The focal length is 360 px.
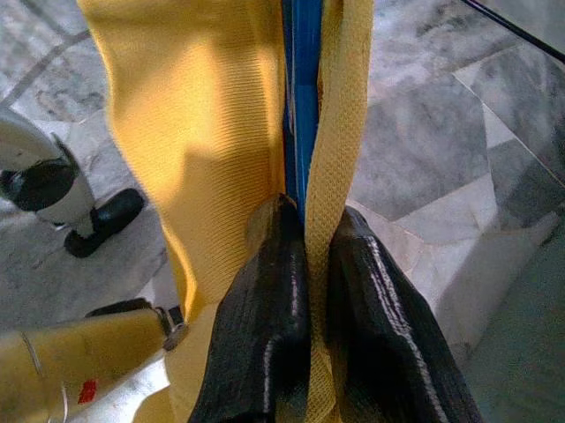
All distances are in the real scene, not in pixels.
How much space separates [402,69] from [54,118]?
0.911 m

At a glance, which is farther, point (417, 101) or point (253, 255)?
point (417, 101)

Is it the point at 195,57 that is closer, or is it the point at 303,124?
the point at 303,124

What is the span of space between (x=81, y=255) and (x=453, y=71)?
42.11 inches

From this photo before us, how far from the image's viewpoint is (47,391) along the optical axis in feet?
0.817

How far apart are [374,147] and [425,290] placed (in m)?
0.380

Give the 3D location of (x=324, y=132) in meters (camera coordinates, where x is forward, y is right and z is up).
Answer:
(0.070, 0.008, 0.015)

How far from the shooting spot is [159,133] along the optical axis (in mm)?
121

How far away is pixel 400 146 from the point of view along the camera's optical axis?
943 millimetres

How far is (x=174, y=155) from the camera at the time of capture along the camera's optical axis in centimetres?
12.2

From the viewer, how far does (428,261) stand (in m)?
0.878

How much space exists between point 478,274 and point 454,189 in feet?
0.735

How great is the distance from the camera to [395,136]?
0.950m

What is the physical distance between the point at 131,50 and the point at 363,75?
0.085 meters

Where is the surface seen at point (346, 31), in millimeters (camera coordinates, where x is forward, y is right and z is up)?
(68, 12, 34)

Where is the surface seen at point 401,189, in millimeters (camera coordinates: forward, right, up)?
(914, 303, 46)

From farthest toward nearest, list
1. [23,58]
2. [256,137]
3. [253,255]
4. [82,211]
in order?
[23,58], [82,211], [256,137], [253,255]

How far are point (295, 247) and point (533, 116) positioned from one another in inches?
47.74

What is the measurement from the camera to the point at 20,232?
760mm

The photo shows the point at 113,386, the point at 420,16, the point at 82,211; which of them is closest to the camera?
the point at 113,386

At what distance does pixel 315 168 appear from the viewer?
0.229 feet

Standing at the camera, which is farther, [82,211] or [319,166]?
[82,211]

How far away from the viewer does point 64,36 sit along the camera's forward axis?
2.952 feet
